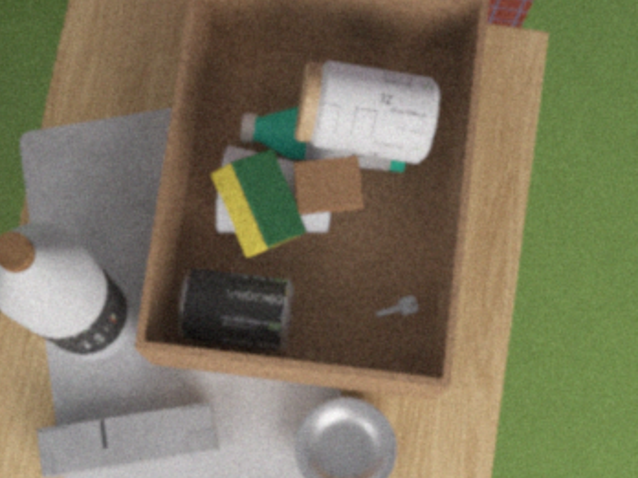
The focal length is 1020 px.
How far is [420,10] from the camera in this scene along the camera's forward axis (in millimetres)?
1085

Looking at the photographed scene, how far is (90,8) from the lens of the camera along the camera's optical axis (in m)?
1.178

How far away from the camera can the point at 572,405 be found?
1741 millimetres

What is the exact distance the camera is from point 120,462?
3.314 ft

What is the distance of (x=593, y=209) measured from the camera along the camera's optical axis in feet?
5.998

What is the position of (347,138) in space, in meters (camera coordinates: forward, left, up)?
(1.008, -0.028, 0.098)

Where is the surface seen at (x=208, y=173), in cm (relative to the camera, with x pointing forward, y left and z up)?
(112.6, 12.2, 7.2)

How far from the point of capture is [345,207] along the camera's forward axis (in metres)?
1.015

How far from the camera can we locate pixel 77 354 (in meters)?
1.034

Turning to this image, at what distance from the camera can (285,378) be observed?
1043 millimetres

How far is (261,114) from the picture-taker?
1.144m

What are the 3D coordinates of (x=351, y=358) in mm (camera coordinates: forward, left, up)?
(1077, -34, -126)

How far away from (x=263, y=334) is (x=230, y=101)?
11.11 inches
